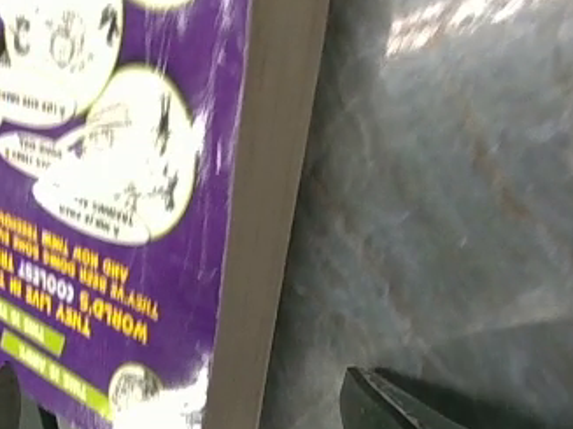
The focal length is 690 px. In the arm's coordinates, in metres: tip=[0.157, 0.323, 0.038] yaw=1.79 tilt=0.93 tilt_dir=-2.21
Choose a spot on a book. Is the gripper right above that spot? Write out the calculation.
Book: at (125, 20)
Where the gripper would land: (195, 382)
Gap right in the image ≈ -0.018 m
Gap up in the image ≈ 0.079 m
Image right, in the arm's axes = (cos(yaw), sin(yaw)) = (cos(1.79), sin(1.79)) = (-0.217, 0.976)
Image up, in the arm's axes = (-sin(yaw), cos(yaw)) = (-0.976, -0.217)
Move = gap right * image right + gap up * image up = -0.018 * (-0.217, 0.976) + 0.079 * (-0.976, -0.217) = (-0.073, -0.035) m
Target = tip + move = (0.157, 0.323) + (-0.073, -0.035) = (0.084, 0.288) m
Distance to move = sqrt((-0.073)^2 + (-0.035)^2) = 0.081 m
Lined up (within 0.02 m)? 0.081 >= 0.02, so no
